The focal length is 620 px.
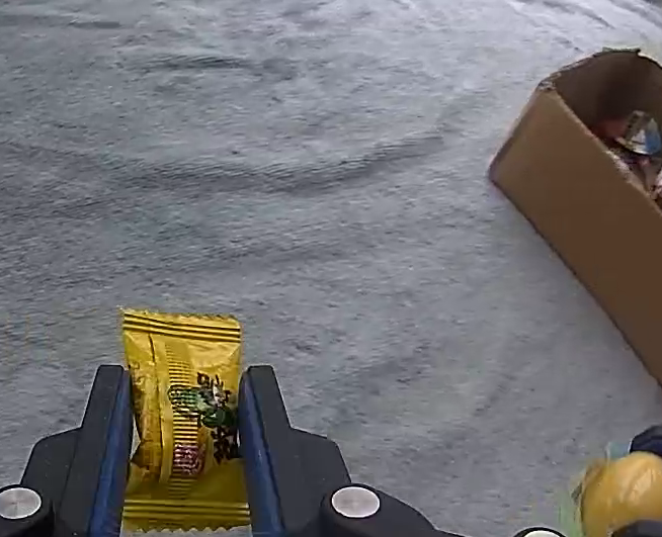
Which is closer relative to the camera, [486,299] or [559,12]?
[486,299]

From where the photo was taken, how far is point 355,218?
0.273 meters

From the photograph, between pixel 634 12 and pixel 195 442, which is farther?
pixel 634 12

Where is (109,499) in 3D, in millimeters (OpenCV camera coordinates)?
(-31, 35, 83)

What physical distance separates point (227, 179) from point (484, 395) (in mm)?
140

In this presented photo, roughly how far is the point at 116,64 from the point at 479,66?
0.245 meters

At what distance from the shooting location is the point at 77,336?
0.196 metres

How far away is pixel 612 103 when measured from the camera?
1.316ft

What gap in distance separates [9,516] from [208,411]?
5.1cm

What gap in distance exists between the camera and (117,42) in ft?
0.955

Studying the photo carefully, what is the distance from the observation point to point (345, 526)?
0.080m

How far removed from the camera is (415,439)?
0.220 meters

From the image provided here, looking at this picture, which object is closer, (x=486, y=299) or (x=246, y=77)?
(x=486, y=299)

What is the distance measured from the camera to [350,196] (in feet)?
0.923

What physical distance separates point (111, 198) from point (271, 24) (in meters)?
0.171

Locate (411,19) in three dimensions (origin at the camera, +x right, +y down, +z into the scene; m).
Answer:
(0.062, -0.171, 0.412)

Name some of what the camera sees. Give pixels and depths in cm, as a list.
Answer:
- grey blanket [95,180]: 23.5 cm
- yellow snack packet [183,421]: 11.6 cm
- box [602,241]: 28.4 cm

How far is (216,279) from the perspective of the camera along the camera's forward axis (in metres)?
0.230
